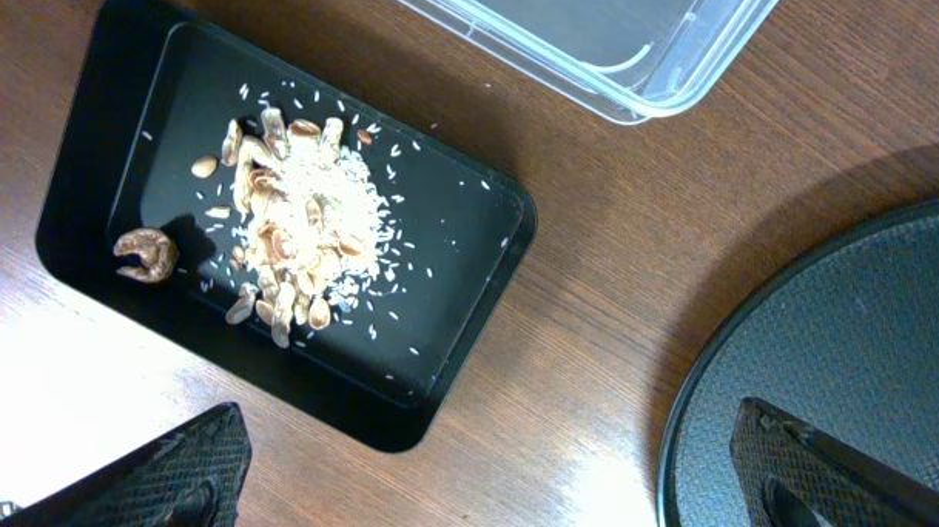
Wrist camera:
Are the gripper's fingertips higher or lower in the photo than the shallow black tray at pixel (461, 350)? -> lower
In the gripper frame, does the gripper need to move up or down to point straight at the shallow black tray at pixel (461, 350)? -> down
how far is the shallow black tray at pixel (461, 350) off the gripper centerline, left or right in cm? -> 2.2cm to the left
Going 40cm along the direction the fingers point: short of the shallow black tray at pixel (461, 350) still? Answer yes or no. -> no
